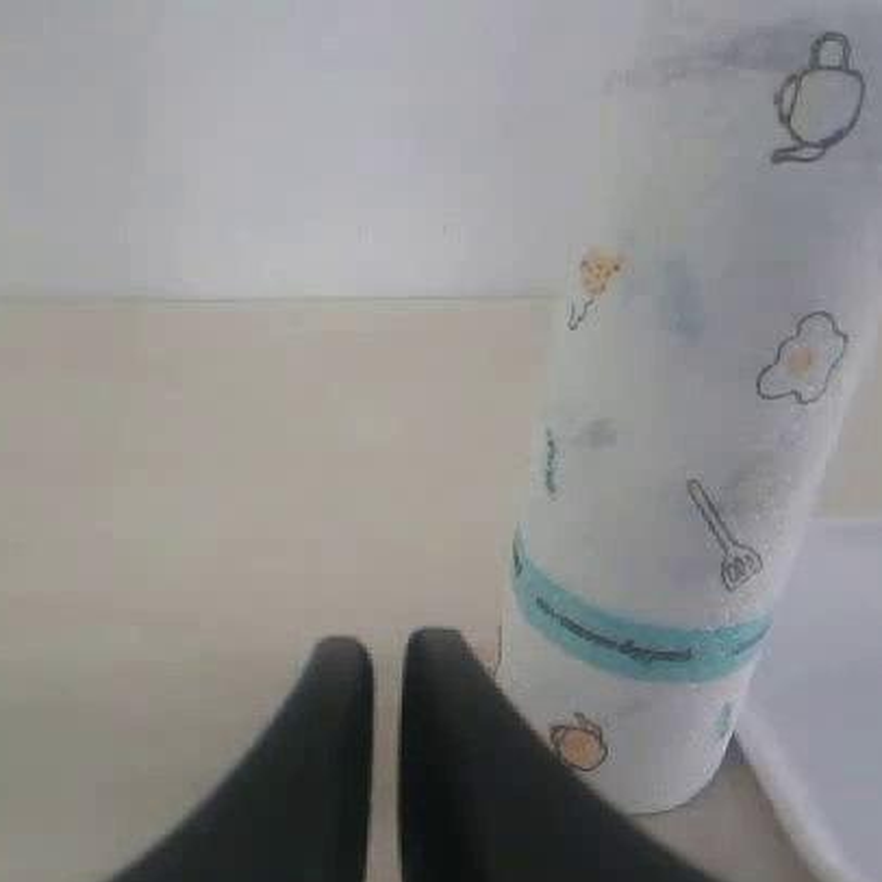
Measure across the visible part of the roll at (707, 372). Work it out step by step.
Physical size: about 7.4 cm
Opposite edges: (562, 322), (842, 419)
Size in pixels = sqrt((842 - 562)^2 + (419 - 322)^2) = 296 px
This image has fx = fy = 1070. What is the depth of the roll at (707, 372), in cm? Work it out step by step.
Distance from the camera = focal length * physical size / size in pixels = 1070 * 7.4 / 296 = 26.8 cm
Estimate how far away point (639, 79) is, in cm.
24.0
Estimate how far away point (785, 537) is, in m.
0.29
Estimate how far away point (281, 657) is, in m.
0.40
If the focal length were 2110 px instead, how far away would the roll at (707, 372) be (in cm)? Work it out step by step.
Distance from the camera = focal length * physical size / size in pixels = 2110 * 7.4 / 296 = 52.8 cm
